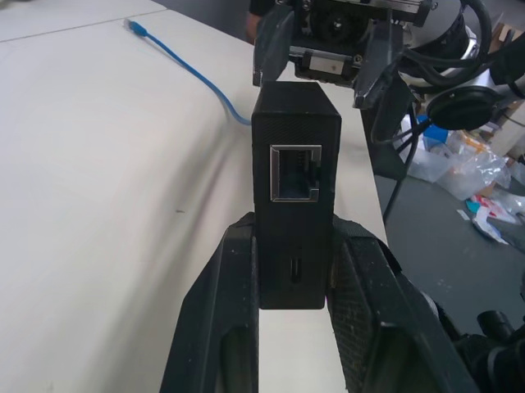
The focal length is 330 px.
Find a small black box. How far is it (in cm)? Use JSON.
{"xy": [296, 122], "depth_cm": 7.5}
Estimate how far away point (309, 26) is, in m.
0.18
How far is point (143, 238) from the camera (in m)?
0.21
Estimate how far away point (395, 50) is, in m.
0.14
